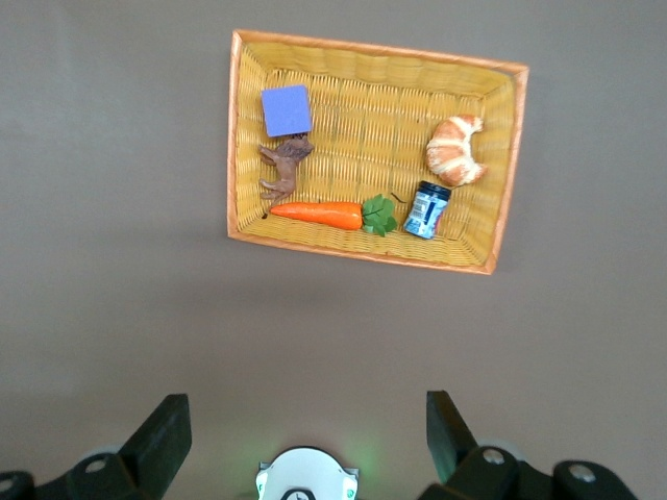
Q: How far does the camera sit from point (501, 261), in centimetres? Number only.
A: 63.6
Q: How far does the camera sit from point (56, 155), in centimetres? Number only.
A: 63.6
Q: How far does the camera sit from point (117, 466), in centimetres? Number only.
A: 10.4
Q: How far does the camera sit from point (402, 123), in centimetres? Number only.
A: 60.1
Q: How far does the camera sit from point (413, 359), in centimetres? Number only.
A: 67.7
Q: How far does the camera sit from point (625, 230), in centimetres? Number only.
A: 61.7
